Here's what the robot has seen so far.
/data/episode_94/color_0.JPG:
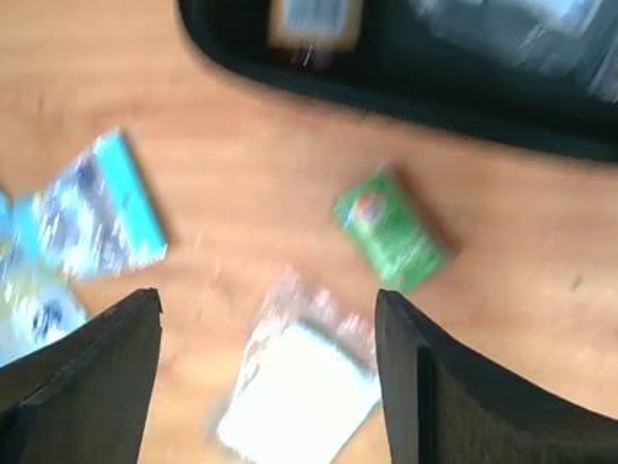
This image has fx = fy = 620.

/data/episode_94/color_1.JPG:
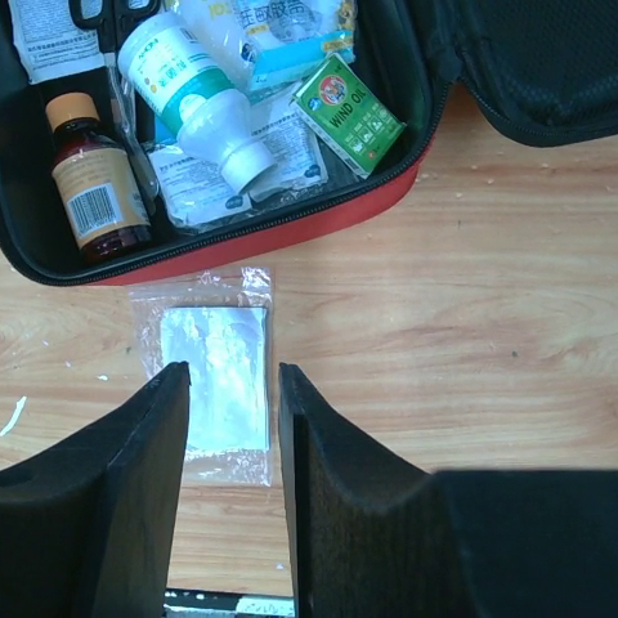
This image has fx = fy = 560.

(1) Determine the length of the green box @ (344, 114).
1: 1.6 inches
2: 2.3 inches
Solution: 2
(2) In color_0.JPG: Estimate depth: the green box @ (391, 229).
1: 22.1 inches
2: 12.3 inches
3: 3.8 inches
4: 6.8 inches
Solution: 2
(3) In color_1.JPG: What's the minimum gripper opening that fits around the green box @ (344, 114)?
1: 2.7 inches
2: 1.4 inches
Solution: 2
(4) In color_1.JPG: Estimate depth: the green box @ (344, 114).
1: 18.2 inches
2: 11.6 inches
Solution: 2
